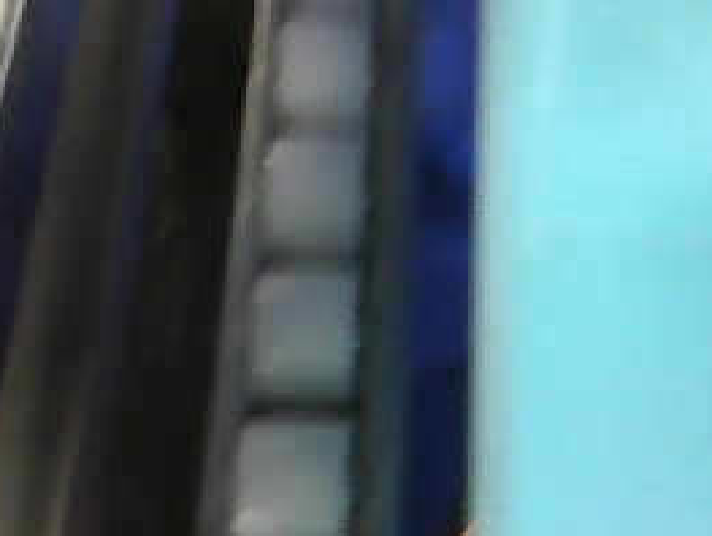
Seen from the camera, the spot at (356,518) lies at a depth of 274 millimetres.
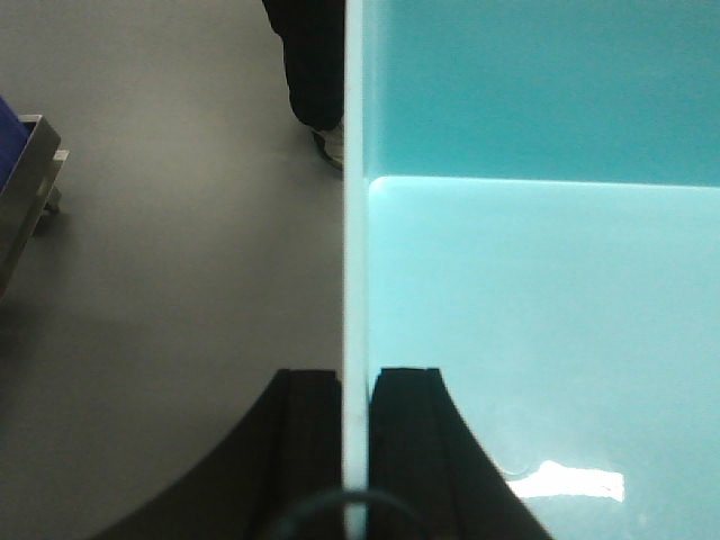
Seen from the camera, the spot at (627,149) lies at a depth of 224 millimetres.
